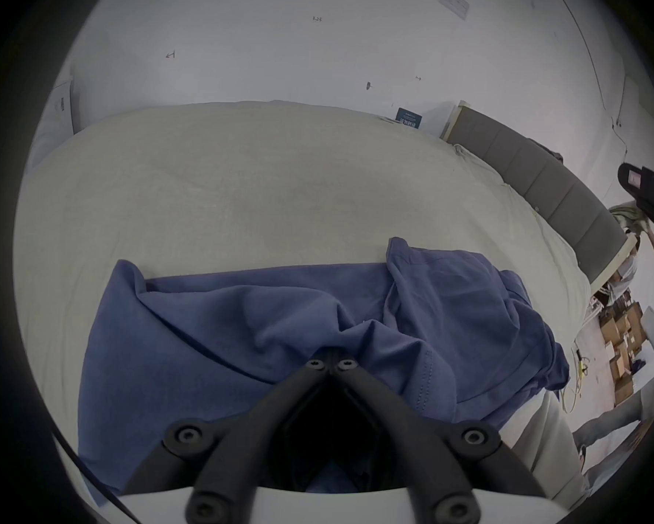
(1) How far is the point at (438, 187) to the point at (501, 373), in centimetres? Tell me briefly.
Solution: The distance separating the point at (438, 187) and the point at (501, 373) is roughly 37.9 centimetres.
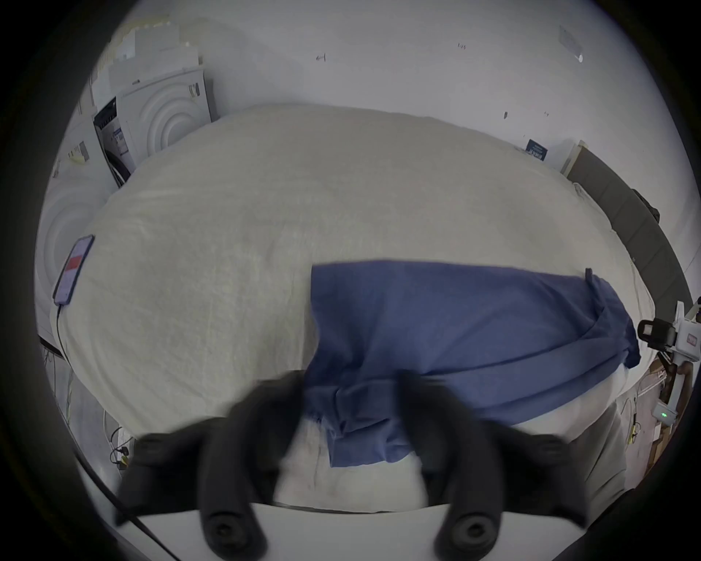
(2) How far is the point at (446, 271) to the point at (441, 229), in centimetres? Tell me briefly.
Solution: The distance separating the point at (446, 271) and the point at (441, 229) is roughly 7.6 centimetres.
